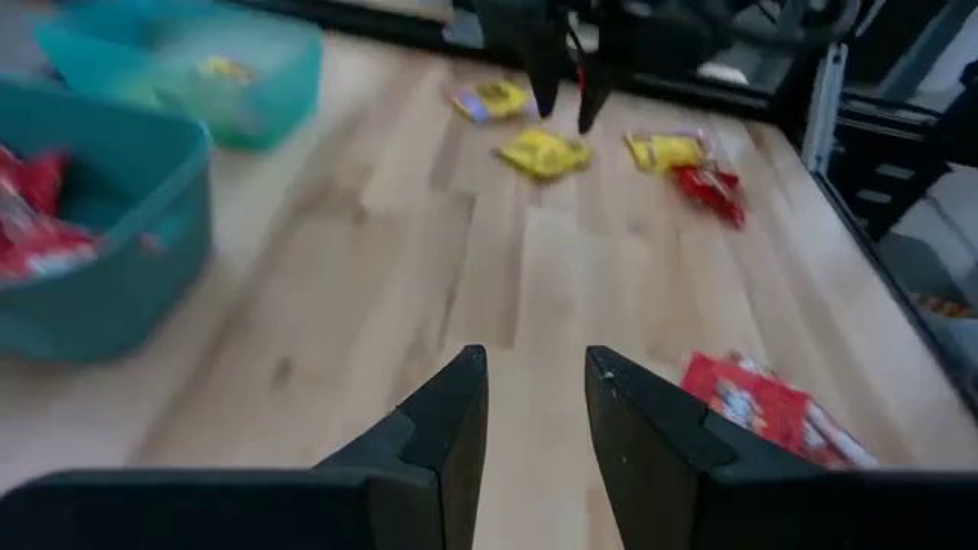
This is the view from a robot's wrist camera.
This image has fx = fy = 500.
With +z pointing forward from the camera, does the yellow candy packet at <541, 153> have the greater z coordinate compared with the red packet at <755, 402>? Answer: yes
In the camera's view, which way, left or right, should the red packet at <755, 402> be pushed to move it toward the gripper? Answer: left
If you cropped rows off the top of the photo one at a time, which of the red packet at <755, 402> or the yellow candy packet at <541, 153> would disappear first? Answer: the yellow candy packet
To switch this shot from landscape to portrait, suppose you rotate it a quarter turn to the right, clockwise. Would the red packet at <755, 402> then sit below or above the yellow candy packet at <541, 153>? Answer: below
Pulling the teal bin at <80, 315> to centre it in the picture: is the trailing edge its right or left side? Answer: left
